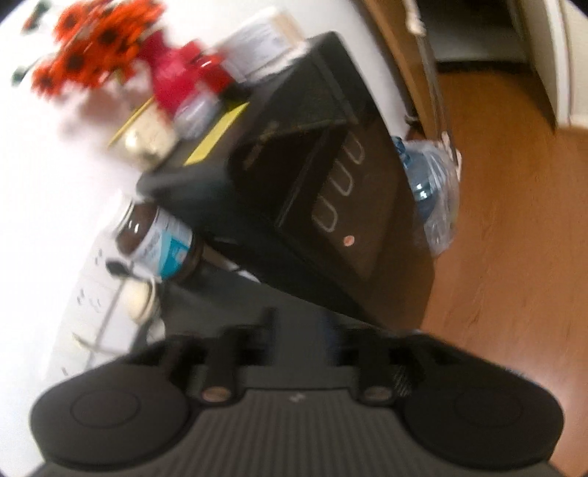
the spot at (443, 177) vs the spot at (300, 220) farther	spot at (443, 177)
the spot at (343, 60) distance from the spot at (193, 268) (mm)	403
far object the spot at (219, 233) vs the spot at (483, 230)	spot at (483, 230)
